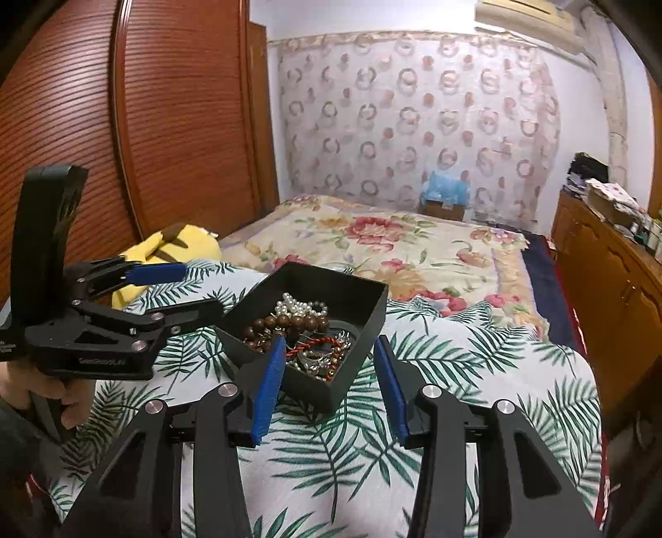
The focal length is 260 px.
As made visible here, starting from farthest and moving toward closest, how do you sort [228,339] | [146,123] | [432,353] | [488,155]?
[488,155]
[146,123]
[432,353]
[228,339]

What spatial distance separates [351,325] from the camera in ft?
0.907

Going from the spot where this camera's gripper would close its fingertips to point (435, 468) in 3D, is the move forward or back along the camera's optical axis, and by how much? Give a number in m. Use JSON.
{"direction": "back", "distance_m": 0.083}

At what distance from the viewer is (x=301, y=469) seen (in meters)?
0.159

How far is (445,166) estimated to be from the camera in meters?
1.673

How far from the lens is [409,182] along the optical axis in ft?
6.084

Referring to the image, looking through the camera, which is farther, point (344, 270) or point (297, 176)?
point (297, 176)

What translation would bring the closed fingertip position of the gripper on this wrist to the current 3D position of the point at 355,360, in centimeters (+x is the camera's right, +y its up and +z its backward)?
(2.0, -3.2, -7.9)

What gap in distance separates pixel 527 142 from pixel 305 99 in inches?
70.44

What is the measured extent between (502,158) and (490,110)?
37.8 cm

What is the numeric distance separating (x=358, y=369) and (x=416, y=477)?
115 millimetres

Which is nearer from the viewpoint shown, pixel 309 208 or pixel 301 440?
pixel 301 440

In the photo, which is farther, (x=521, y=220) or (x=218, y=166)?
(x=521, y=220)

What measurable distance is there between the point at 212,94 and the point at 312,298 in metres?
1.119

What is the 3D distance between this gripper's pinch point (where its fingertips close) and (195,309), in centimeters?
8.7

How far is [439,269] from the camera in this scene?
2.841 feet

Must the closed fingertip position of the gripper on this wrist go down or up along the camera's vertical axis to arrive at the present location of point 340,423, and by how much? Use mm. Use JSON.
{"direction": "down", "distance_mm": 86}

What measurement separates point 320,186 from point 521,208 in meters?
1.725

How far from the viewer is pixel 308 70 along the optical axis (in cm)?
158.3

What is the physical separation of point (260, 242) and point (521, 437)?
1034 millimetres

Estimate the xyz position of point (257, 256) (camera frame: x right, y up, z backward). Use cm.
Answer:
(-27.1, 8.7, -93.8)

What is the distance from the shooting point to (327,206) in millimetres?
1368

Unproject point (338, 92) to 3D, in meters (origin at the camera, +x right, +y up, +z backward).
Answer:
(0.071, 1.485, -1.632)

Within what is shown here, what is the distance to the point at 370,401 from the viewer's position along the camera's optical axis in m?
0.208

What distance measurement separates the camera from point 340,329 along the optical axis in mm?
274

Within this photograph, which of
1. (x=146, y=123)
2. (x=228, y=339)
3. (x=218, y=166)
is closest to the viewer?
(x=228, y=339)

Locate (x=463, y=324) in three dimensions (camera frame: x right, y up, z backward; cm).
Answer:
(15.5, -5.2, -26.5)
